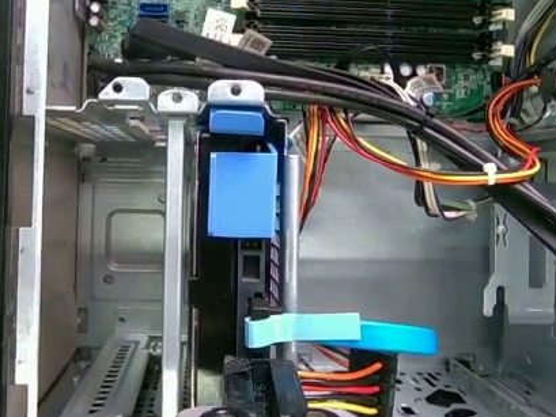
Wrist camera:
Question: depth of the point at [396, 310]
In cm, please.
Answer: 33.7

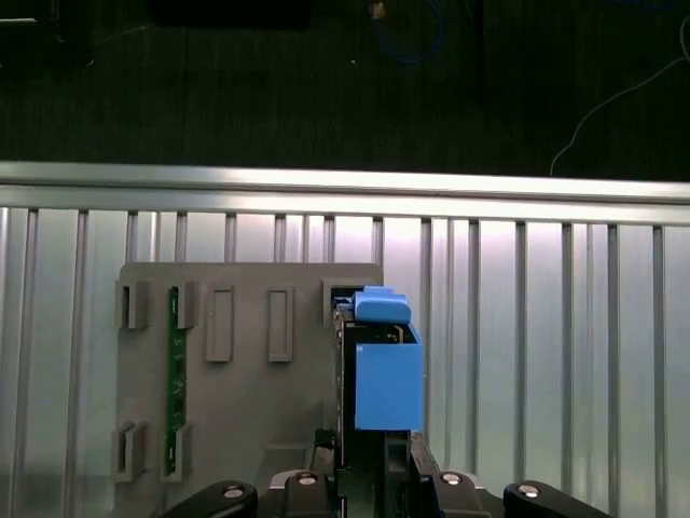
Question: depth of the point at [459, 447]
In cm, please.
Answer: 34.5

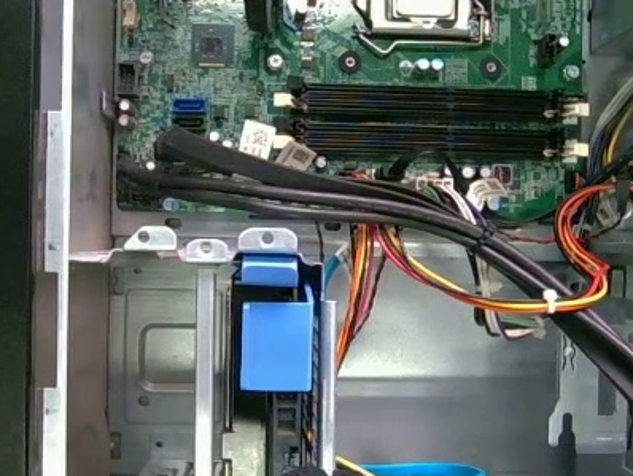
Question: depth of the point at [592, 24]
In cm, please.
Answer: 34.9

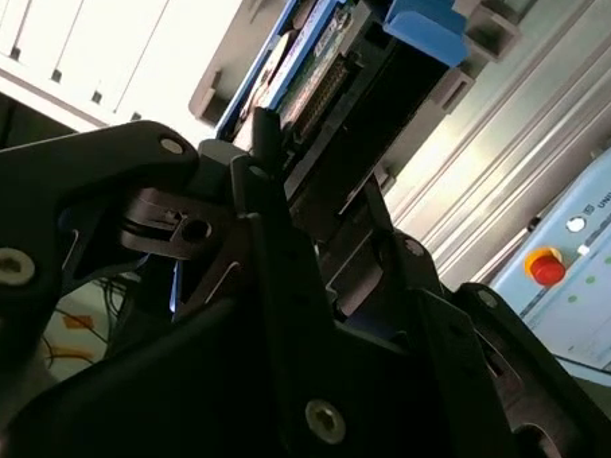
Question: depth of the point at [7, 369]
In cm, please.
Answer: 6.9

